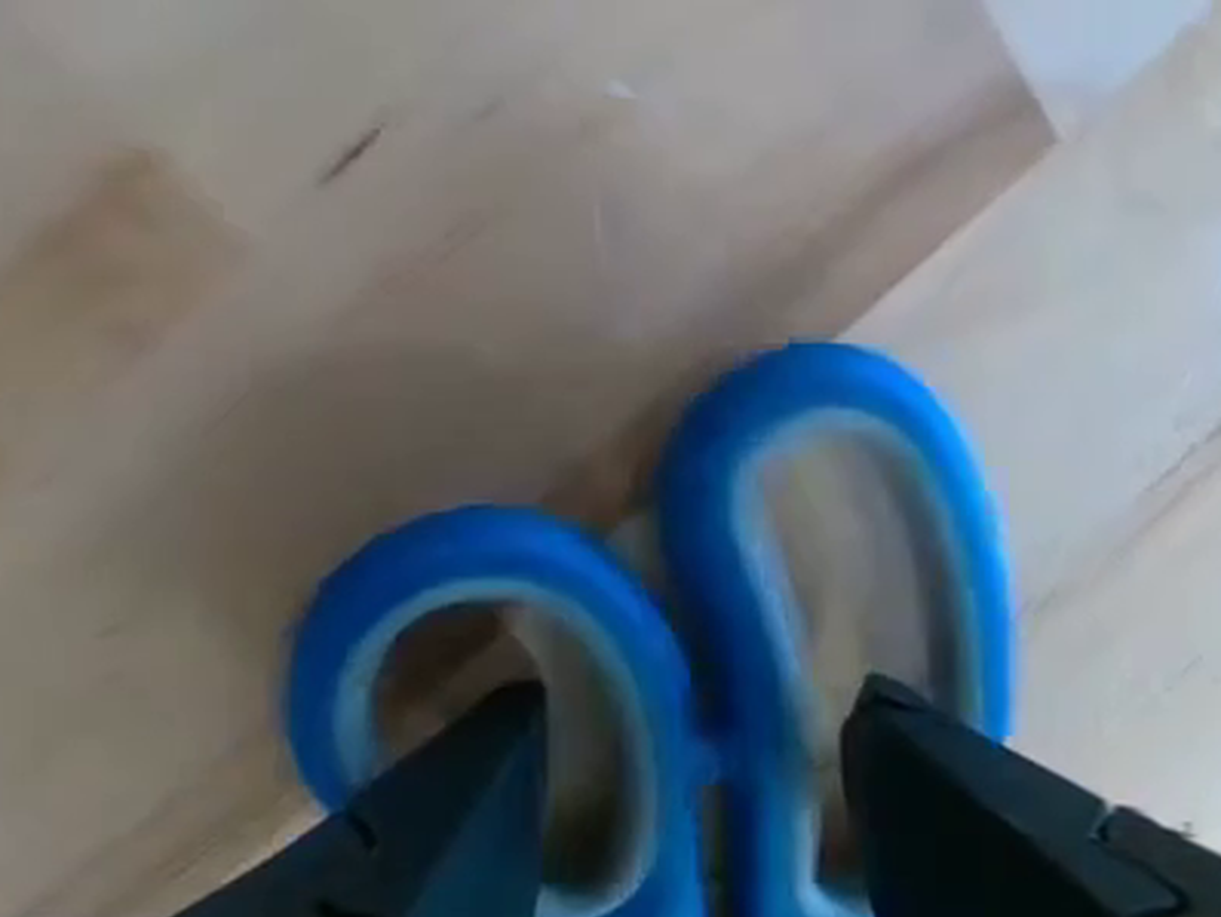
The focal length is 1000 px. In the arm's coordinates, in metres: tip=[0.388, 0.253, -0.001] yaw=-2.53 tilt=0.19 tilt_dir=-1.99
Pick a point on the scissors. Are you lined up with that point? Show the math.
Scissors: at (480, 553)
Going straight down, the gripper lands at: (710, 726)
Offset right in the image ≈ -0.025 m
Offset up in the image ≈ 0.022 m
Image right, in the arm's axes = (cos(yaw), sin(yaw)) = (cos(-2.53), sin(-2.53)) = (-0.819, -0.574)
Image up, in the arm's axes = (-sin(yaw), cos(yaw)) = (0.574, -0.819)
Move = offset right × image right + offset up × image up = -0.025 × (-0.819, -0.574) + 0.022 × (0.574, -0.819) = (0.033, -0.004) m
Goal = tip + move = (0.388, 0.253) + (0.033, -0.004) = (0.421, 0.249) m
Length of the move = √(0.033² + (-0.004)²) = 0.033 m
Lined up (within 0.02 m)? 0.033 ≥ 0.02, so no
